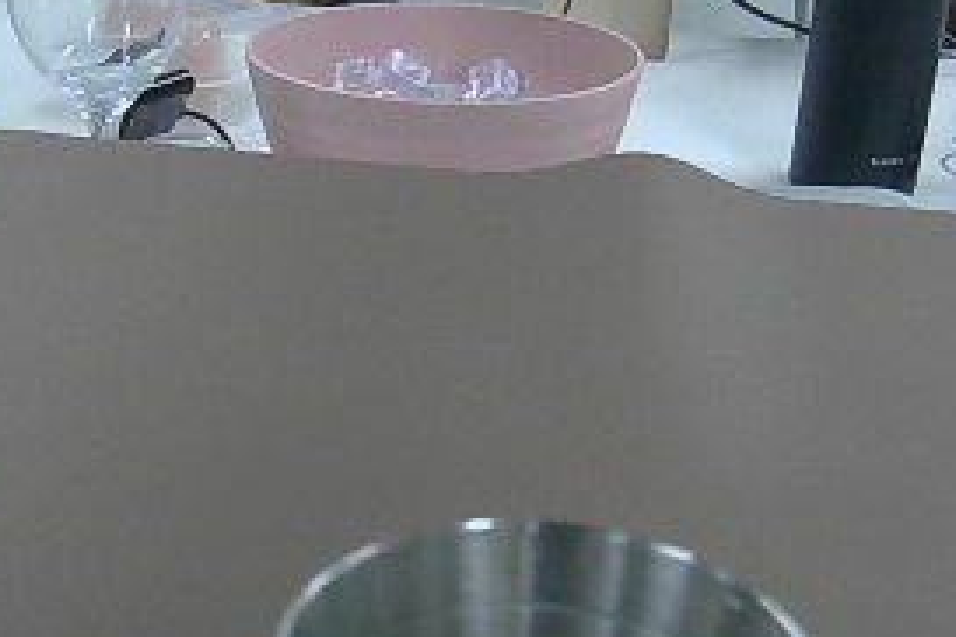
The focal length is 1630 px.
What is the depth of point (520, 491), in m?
0.402
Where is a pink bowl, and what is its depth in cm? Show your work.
Pixel: (295, 43)
Opposite edges: (249, 68), (633, 100)
Size in the image = sqrt((633 - 249)^2 + (100 - 68)^2) = 385 px
Physical size: about 17.9 cm
Depth = focal length * physical size / size in the image = 1630 * 17.9 / 385 = 75.8 cm
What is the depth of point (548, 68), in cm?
85.0
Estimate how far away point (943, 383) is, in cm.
46.1
